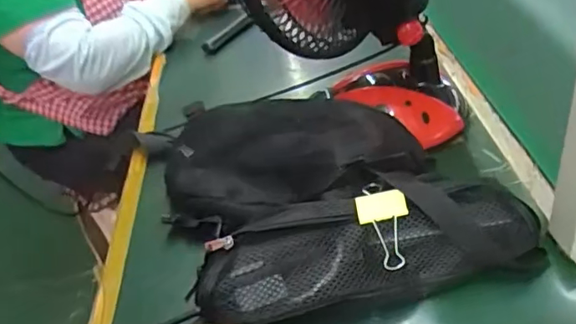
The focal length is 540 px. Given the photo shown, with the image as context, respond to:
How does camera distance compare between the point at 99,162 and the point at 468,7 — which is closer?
the point at 99,162

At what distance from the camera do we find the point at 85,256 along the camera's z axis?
2.053 m

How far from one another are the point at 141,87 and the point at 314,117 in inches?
18.28

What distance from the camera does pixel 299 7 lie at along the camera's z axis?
50.3 cm

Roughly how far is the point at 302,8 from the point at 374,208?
20.1cm

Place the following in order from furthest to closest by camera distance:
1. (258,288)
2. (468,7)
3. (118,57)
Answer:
(468,7), (118,57), (258,288)

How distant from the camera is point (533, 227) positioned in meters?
0.419

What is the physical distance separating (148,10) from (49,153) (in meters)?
0.306

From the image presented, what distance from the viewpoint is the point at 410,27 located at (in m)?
0.549

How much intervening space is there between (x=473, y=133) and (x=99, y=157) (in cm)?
62.4

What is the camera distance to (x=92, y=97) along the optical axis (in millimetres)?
913

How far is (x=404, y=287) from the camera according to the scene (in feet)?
1.391

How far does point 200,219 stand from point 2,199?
1.670m

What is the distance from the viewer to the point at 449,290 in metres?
0.434

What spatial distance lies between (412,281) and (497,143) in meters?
0.227

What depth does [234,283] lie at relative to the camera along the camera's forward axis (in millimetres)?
416

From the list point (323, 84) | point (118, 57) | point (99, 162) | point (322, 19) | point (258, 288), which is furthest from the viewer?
point (99, 162)

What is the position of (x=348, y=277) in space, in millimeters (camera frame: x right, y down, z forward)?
(48, 91, 423)

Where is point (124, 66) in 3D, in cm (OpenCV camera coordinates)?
(-23.7, -14.2, 85.7)

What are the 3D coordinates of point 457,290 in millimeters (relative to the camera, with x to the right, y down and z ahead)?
(142, 107, 434)

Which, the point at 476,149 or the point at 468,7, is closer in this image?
the point at 476,149

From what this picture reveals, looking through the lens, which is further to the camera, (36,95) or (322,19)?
(36,95)

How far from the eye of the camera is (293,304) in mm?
420
